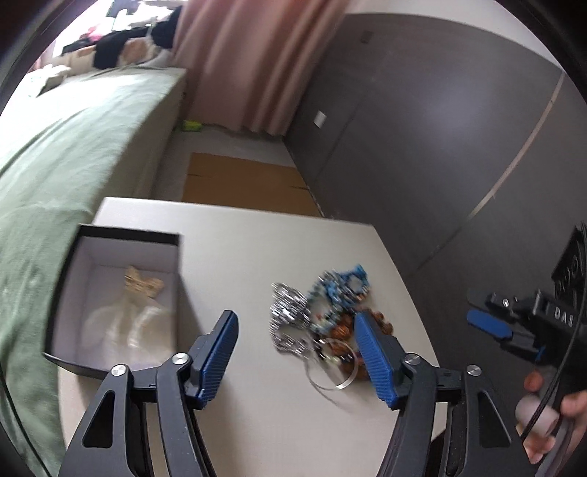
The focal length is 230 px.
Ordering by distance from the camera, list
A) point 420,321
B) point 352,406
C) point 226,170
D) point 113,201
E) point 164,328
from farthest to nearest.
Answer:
point 226,170, point 420,321, point 113,201, point 352,406, point 164,328

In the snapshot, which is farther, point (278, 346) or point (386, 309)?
point (386, 309)

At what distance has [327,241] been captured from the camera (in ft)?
1.04

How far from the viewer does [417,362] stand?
0.07m

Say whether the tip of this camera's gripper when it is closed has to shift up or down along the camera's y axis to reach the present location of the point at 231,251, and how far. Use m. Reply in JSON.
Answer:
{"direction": "up", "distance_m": 0.039}

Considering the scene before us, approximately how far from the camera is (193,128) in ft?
3.94

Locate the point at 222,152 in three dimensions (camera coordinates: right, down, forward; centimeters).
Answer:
(-41.7, -59.1, 116.7)

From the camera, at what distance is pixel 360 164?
86.3cm

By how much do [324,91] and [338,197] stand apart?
2.315ft

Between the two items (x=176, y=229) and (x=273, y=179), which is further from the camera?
(x=273, y=179)

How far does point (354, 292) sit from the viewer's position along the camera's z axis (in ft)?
0.86

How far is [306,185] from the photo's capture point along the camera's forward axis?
1.26 metres

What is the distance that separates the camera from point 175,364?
0.07 m

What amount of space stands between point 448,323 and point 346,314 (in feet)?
1.64

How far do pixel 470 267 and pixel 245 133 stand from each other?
1.55 meters

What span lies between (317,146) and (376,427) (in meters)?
1.25

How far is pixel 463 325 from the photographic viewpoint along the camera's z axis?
1.564ft

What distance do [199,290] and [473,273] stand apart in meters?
0.63

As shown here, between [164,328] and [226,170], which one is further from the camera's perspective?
[226,170]

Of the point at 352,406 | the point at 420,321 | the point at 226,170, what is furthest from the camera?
the point at 226,170

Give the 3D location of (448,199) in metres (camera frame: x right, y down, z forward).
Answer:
(0.444, -0.160, 0.533)

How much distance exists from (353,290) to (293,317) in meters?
0.09

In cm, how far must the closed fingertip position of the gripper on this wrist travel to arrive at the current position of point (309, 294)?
11.6

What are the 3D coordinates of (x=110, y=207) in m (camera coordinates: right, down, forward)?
(-0.226, -0.059, 0.205)

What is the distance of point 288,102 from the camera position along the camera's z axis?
125.5 cm

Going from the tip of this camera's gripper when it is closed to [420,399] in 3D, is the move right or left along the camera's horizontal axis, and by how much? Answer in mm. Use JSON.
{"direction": "right", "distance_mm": 38}

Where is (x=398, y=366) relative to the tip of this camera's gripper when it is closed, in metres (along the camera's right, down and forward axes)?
(0.038, 0.005, -0.062)
